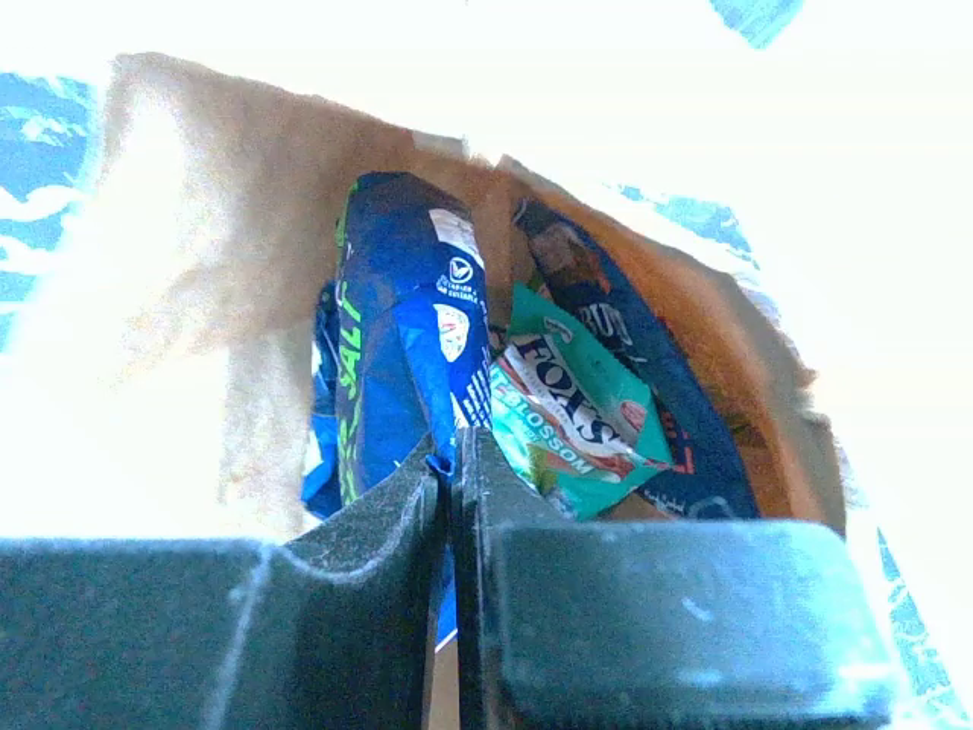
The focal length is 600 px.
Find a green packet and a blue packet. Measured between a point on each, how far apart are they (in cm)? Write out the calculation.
Green packet: pixel (579, 434), depth ≈ 30.2 cm
Blue packet: pixel (707, 487), depth ≈ 28.1 cm
Offset across the image ≈ 6.1 cm
Depth offset = 30.2 - 28.1 = 2.1 cm
Distance = √(offset across the image² + depth offset²) = √(6.1² + 2.1²) = 6.5 cm
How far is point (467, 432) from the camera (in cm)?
13.2
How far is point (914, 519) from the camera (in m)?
0.54
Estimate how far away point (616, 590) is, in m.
0.03
